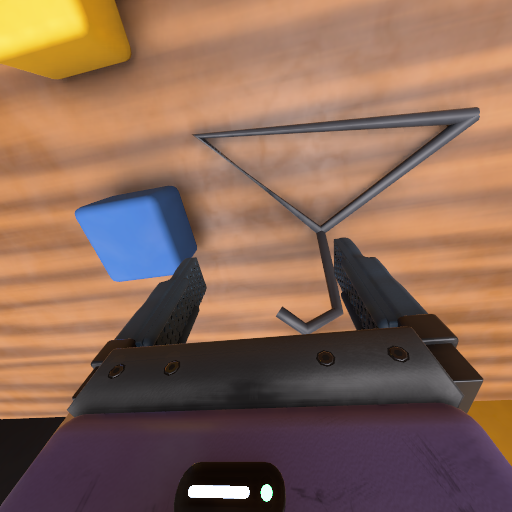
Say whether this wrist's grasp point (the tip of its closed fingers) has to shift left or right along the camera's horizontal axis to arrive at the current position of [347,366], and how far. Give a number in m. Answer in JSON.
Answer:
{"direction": "right", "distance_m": 0.016}

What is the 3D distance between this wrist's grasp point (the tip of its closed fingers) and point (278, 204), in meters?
0.102

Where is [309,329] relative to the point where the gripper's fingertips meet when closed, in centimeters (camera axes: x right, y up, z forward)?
(3.4, -4.9, 0.9)

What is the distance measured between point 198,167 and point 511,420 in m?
2.520

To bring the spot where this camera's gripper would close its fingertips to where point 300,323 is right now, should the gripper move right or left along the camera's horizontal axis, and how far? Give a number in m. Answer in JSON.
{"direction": "right", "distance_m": 0.028}

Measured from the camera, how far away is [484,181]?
0.691 ft

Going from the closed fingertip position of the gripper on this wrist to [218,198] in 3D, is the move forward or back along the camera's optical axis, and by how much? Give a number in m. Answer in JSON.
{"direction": "forward", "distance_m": 0.079}

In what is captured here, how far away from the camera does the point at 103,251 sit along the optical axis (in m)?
0.202

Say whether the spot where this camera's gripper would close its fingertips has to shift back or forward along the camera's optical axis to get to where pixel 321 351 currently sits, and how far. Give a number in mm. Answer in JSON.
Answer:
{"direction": "back", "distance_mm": 95}

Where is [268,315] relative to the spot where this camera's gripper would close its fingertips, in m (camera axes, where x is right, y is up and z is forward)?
(0.011, -0.079, 0.154)

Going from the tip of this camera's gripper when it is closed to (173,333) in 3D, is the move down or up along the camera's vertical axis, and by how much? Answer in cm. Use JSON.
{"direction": "down", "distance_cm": 3.3}

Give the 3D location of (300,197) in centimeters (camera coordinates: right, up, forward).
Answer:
(4.7, 6.2, 22.7)

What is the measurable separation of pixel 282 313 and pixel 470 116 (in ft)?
0.739

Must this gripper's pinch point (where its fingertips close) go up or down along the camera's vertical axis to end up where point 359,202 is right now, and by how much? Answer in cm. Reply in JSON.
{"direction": "up", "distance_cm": 6.1}

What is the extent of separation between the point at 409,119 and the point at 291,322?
19.6 cm

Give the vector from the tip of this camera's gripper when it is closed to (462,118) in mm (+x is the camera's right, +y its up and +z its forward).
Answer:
(166, 121, 25)

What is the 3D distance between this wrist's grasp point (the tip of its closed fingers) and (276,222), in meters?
0.100

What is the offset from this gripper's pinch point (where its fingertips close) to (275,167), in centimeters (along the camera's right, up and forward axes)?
(1.3, 9.6, 6.2)

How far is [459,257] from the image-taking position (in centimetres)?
25.0

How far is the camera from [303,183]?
0.723 ft
